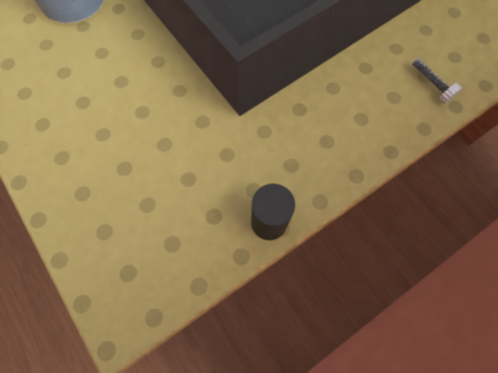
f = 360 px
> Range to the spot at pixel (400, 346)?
About 703 mm.
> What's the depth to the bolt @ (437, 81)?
About 325 mm.
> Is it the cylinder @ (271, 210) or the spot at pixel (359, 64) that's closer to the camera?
The cylinder @ (271, 210).
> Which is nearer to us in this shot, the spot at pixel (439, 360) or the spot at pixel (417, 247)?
The spot at pixel (439, 360).
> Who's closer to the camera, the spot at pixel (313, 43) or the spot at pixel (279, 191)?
The spot at pixel (279, 191).
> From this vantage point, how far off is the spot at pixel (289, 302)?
About 1054 mm.
